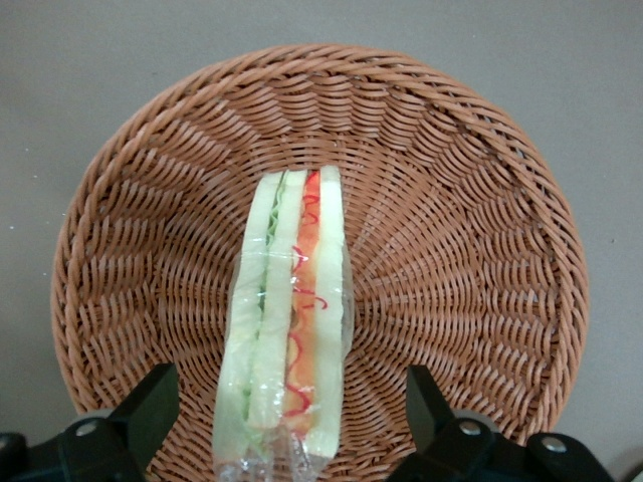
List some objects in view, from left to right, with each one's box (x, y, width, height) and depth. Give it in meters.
- brown wicker basket: [52, 45, 536, 437]; 0.248 m
- wrapped sandwich: [213, 167, 140, 313]; 0.167 m

